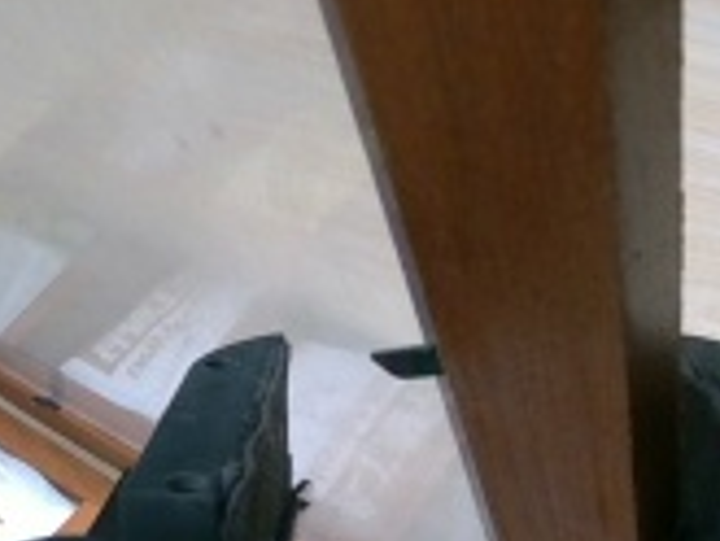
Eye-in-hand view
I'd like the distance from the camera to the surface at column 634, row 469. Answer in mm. Approximately 71 mm.
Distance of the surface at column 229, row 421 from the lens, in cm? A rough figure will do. Approximately 8 cm.
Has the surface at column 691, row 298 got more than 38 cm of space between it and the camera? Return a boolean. False
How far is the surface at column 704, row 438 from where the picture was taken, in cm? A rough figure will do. Approximately 8 cm.
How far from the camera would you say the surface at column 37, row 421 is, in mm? Approximately 236 mm.
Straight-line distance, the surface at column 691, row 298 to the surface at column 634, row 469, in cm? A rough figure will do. Approximately 23 cm.
